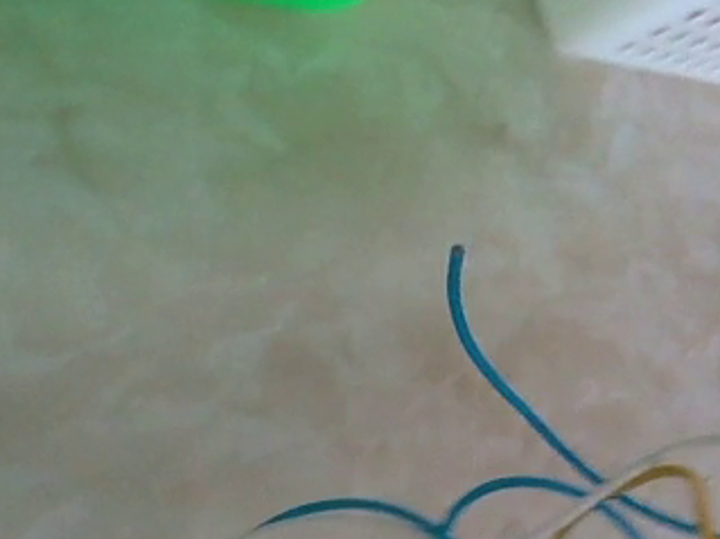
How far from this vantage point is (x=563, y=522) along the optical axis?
22.7 cm

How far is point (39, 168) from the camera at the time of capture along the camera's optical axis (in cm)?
19.9

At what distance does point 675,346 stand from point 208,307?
161 millimetres

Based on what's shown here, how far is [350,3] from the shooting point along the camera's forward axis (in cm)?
25.7

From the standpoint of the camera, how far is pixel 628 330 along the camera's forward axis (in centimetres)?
27.7

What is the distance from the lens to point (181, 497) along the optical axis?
0.182 m

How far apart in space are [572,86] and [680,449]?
132 mm

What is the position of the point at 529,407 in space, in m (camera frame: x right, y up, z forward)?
(0.047, -0.038, 0.241)

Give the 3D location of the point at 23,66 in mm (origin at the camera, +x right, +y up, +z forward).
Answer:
(-74, 45, 208)

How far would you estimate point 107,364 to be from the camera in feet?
0.613

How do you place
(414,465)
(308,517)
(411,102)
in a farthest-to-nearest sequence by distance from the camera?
1. (411,102)
2. (414,465)
3. (308,517)

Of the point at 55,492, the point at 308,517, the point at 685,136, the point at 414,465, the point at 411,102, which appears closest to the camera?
the point at 55,492

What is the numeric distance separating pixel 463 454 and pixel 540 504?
0.087 feet

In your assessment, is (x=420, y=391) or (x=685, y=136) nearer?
(x=420, y=391)

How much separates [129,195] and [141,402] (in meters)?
0.049

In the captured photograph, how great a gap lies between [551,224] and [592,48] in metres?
0.071

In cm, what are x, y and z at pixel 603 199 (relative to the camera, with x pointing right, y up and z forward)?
(8.2, 2.3, 29.8)

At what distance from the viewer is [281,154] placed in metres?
0.235

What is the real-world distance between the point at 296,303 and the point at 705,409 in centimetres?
14.7

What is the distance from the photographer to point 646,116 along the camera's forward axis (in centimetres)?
33.3

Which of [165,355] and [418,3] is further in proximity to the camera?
[418,3]

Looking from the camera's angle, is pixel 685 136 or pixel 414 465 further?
pixel 685 136

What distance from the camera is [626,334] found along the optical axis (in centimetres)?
27.6
